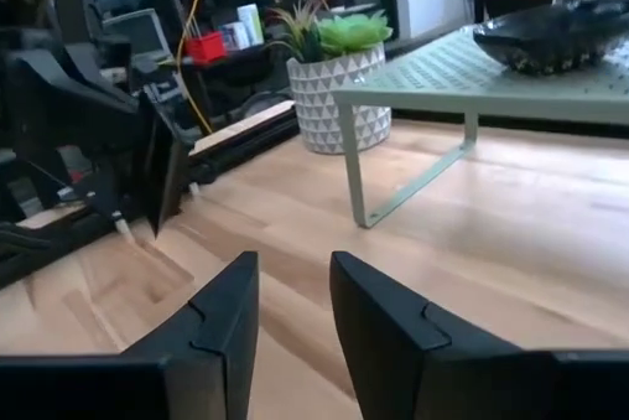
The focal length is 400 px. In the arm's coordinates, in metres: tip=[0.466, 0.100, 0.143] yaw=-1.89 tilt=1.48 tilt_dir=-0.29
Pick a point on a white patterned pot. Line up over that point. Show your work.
White patterned pot: at (316, 78)
Where the gripper would land: below the image
Offset right in the image ≈ 0.052 m
Offset up in the image ≈ 0.432 m
Image right, in the arm's axes = (cos(yaw), sin(yaw)) = (cos(-1.89), sin(-1.89)) = (-0.314, -0.949)
Image up, in the arm's axes = (-sin(yaw), cos(yaw)) = (0.949, -0.314)
Move = offset right × image right + offset up × image up = 0.052 × (-0.314, -0.949) + 0.432 × (0.949, -0.314) = (0.394, -0.185) m
New position = tip + move = (0.466, 0.100) + (0.394, -0.185) = (0.860, -0.085) m
Distance to move = √(0.394² + (-0.185)²) = 0.435 m
Lined up before moving (within 0.02 m)? 0.435 ≥ 0.02, so no
